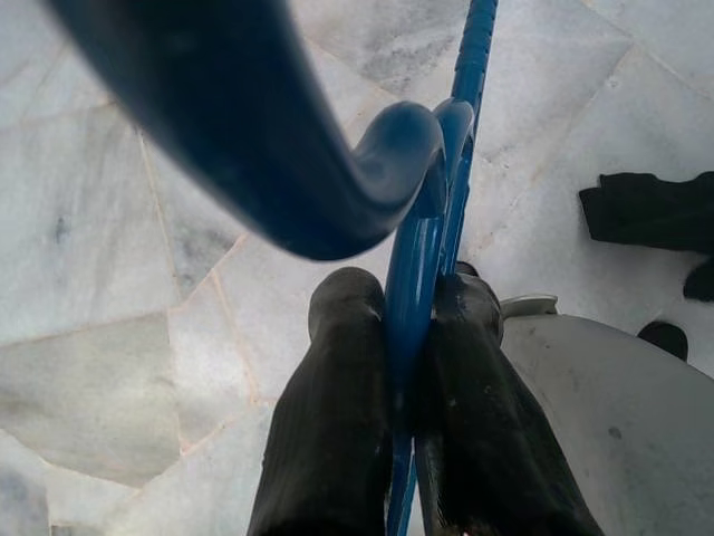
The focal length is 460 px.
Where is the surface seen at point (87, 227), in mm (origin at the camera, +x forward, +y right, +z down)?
(667, -405, -60)

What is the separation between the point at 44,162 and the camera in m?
0.673

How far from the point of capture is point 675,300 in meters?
0.590

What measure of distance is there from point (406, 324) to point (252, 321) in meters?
0.590

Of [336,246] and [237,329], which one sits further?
[237,329]

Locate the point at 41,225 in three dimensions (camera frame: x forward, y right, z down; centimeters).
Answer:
(67.3, -47.7, -6.4)

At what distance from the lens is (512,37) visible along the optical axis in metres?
0.602

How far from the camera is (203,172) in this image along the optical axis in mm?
66

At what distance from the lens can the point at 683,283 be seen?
1.938ft

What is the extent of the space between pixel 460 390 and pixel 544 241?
0.589 metres

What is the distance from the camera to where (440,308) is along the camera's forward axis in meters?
0.084

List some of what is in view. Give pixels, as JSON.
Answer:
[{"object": "blue plastic hanger", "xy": [424, 222]}]

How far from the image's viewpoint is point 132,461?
0.657 meters

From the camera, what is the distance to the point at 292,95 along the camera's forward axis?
0.216 feet

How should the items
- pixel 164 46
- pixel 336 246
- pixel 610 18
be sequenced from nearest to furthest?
pixel 164 46 → pixel 336 246 → pixel 610 18

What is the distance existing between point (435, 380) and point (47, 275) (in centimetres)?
76.9

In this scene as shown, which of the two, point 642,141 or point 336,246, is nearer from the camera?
point 336,246

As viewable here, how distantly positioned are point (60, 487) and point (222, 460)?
9.92 inches
